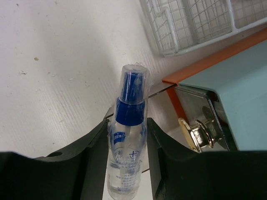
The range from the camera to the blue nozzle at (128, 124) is 12.2 cm.
